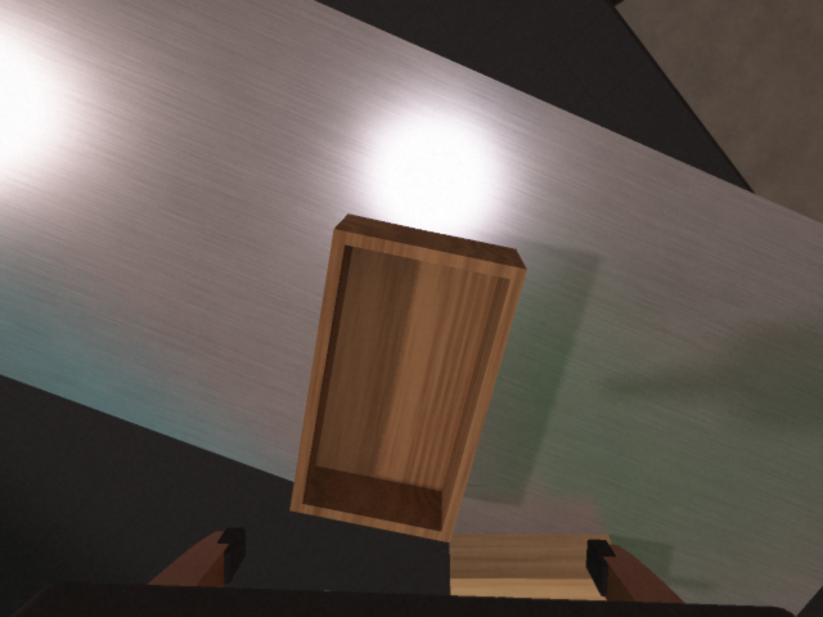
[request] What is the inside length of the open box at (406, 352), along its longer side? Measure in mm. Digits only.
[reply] 137
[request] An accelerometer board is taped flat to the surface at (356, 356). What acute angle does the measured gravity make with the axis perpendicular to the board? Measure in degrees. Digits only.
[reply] 0
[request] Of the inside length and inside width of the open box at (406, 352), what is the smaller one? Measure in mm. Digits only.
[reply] 72
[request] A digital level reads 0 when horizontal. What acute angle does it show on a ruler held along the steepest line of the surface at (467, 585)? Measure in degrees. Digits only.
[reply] 2
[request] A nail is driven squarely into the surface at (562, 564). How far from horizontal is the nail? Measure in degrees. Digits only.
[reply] 0
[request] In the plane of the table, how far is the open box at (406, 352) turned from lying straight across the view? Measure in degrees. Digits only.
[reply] 79
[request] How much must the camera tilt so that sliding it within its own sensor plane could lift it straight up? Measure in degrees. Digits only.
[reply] 71
